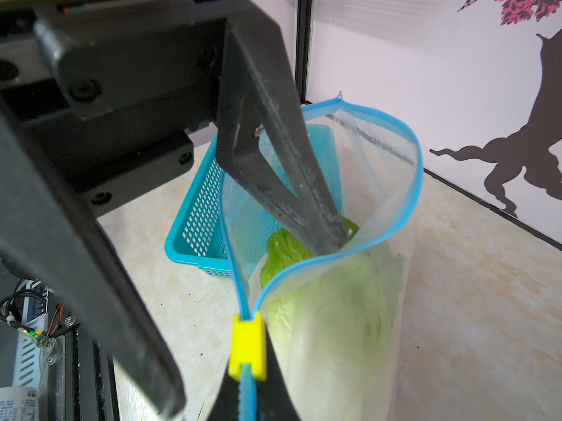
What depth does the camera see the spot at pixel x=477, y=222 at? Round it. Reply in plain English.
It's 0.50 meters away.
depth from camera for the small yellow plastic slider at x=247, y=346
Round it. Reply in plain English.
Looks like 0.08 meters.
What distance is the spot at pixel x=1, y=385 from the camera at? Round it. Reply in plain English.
It's about 0.30 meters away.
